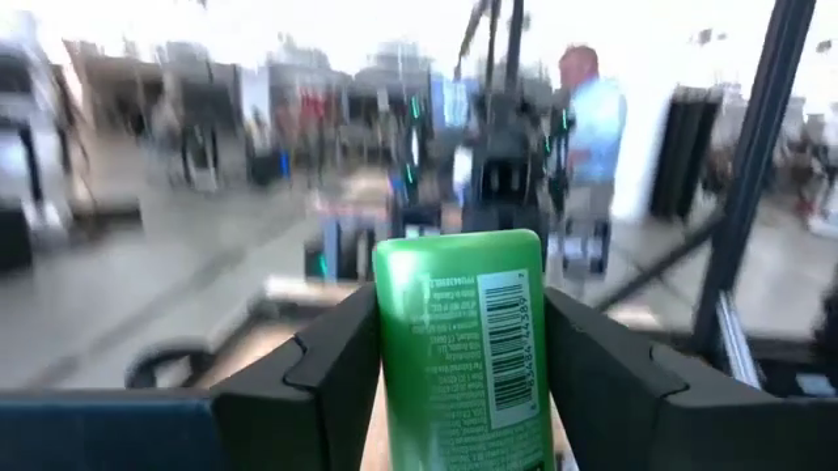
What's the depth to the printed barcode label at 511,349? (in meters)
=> 0.088 meters
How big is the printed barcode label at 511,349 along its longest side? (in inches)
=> 1.2 inches
